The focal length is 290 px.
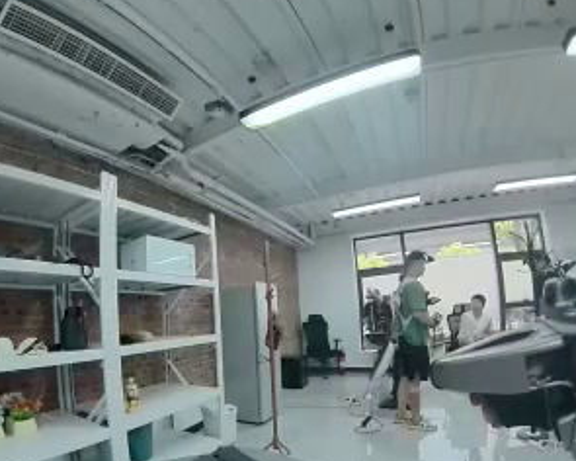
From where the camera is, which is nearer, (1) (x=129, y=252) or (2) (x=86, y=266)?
(2) (x=86, y=266)

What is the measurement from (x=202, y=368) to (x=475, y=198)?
5420mm

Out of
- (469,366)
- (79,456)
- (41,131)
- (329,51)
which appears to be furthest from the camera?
(329,51)

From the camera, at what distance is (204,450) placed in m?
1.637

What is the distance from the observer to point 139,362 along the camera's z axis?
202.4 cm

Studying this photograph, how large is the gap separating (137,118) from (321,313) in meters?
4.747

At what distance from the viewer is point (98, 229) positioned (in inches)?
75.09

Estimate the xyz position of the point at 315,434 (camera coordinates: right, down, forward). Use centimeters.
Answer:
(34.0, 183.3, 232.8)

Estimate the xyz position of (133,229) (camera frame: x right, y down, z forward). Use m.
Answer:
(-1.110, -0.049, 1.990)

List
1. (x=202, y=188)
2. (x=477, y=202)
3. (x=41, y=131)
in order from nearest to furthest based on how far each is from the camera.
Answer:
(x=41, y=131)
(x=202, y=188)
(x=477, y=202)

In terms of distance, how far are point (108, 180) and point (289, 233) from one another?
364.0 centimetres

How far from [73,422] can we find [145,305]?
1248 millimetres

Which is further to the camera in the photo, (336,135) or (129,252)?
(336,135)

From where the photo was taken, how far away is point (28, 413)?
33.69 inches

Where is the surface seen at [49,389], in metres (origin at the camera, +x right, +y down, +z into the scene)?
(-1.487, 0.947, 1.273)

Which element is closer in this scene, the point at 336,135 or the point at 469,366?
the point at 469,366

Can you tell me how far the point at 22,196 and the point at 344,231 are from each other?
539.0 centimetres

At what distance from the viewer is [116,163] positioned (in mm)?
2155

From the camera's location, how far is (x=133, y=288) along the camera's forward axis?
80.39 inches

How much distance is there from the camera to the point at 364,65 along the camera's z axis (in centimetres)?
176.0

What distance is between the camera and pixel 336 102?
264.8 cm

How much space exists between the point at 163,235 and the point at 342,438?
2378mm

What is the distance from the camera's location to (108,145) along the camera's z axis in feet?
6.723
